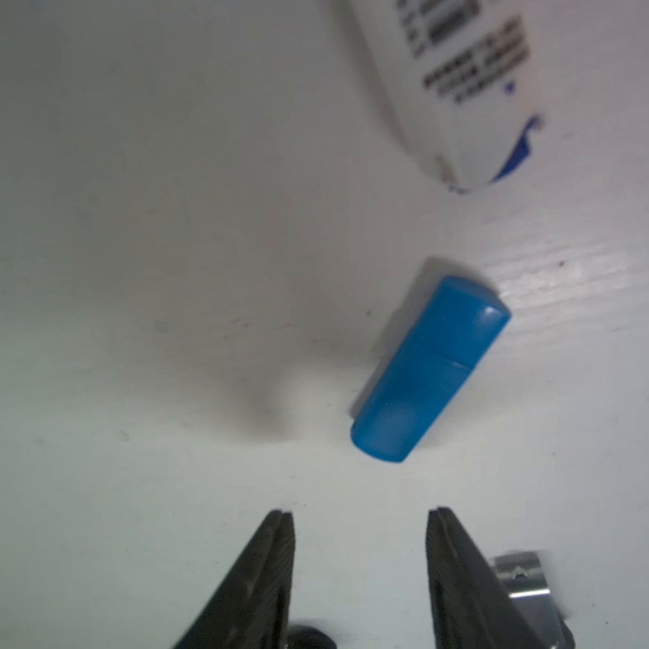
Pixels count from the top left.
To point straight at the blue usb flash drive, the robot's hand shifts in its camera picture up.
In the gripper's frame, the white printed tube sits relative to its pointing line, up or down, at 9.1 centimeters up.
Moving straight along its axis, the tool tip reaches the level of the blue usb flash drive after 1.0 centimeters.
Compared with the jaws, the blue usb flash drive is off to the right.
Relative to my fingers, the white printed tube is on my right.
